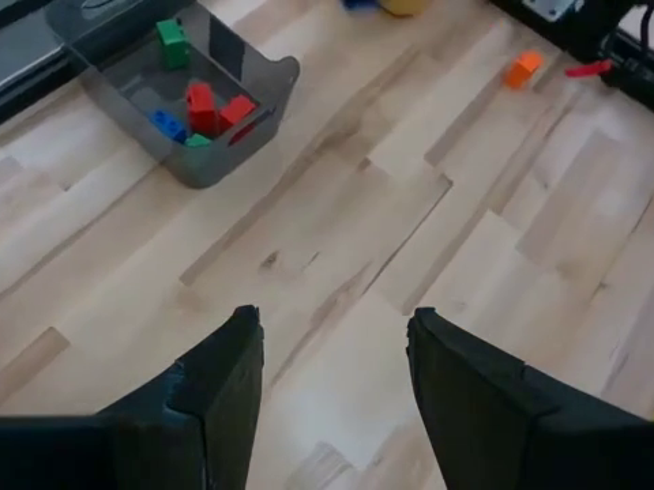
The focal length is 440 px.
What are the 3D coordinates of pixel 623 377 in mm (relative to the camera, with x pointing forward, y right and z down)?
(427, 276, 124)

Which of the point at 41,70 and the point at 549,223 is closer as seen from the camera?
the point at 41,70

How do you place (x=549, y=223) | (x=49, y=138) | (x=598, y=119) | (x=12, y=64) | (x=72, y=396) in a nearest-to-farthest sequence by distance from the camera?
(x=72, y=396)
(x=49, y=138)
(x=549, y=223)
(x=598, y=119)
(x=12, y=64)

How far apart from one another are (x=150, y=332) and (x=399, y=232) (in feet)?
0.81

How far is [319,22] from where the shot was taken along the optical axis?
529mm

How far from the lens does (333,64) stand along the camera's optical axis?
1.662ft

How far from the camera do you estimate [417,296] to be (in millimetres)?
416

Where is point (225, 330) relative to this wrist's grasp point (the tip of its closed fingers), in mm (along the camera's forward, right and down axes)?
(-20, -23, -3)

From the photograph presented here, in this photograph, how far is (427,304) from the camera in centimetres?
41.5

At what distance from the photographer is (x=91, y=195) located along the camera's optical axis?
0.39m

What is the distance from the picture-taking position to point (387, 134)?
48.2 centimetres

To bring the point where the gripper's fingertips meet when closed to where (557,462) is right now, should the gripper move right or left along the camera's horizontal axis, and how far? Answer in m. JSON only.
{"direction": "right", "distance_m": 0.026}

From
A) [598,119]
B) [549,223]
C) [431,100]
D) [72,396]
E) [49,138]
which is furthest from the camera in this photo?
[598,119]

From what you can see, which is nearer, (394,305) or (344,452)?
(344,452)

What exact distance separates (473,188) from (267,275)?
9.45 inches

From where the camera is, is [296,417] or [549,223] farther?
[549,223]

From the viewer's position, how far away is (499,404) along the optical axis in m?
0.07

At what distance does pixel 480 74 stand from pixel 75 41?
445 mm

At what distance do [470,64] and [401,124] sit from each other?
0.14m

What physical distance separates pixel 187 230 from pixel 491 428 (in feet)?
1.18

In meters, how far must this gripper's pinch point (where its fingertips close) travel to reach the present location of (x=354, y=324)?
0.29

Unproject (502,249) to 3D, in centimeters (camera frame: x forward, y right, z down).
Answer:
(45.5, 17.5, 0.5)

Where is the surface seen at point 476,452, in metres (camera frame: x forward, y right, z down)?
(0.075, 0.025, 0.035)

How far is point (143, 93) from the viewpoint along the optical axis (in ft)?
1.44

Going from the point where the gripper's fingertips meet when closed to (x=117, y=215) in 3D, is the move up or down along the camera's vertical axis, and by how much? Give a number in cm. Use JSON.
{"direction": "up", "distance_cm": 4.7}

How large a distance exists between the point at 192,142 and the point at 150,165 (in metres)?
0.06

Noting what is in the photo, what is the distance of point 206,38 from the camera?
1.482 feet
